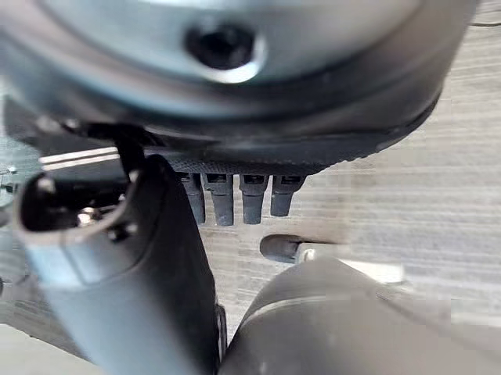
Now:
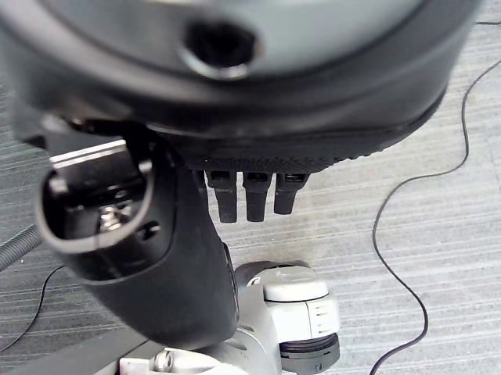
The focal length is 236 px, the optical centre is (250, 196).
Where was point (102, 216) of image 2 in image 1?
moved
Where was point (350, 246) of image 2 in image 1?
[385, 238]
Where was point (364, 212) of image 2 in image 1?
[414, 201]
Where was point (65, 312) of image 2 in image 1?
hidden
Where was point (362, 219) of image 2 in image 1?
[409, 210]
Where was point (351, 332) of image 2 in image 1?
hidden
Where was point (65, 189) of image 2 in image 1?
moved
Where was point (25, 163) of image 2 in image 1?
hidden
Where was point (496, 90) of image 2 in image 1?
out of view
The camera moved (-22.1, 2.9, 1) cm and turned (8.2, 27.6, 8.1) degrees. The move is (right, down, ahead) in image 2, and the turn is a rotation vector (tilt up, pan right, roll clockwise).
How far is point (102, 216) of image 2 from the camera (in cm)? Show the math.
Match in image 1: it moved, so can't triangulate
Depth by eye ≈ 5.5 cm
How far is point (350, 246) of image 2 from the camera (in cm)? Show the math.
Match in image 1: (385, 238)
Lens distortion: small
With the camera's turn undone = (385, 238) rotated by (-8.2, -27.6, -8.1) degrees = (267, 256)
Shift in x = 267 - 350 = -83 px
Pixels from centre = 267 - 250 = 17 px
Depth = (focal length × move right - pixels from centre × move ahead) / shift = (236 × (-22.1) - 17 × 1) / (-83) = (-5215.6 - 17) / (-83) = -5232.6 / (-83) = 63.0 cm
